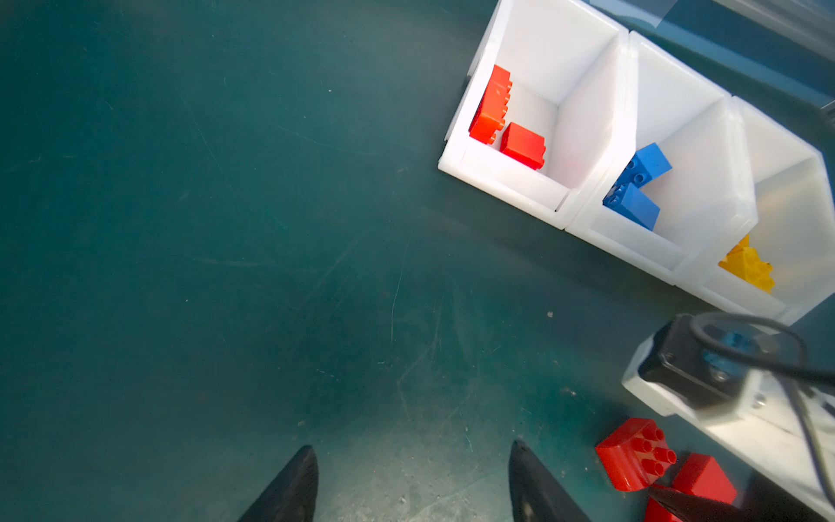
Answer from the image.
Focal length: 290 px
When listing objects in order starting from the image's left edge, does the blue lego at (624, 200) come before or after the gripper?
after
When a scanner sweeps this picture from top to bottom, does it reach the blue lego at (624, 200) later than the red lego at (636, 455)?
no
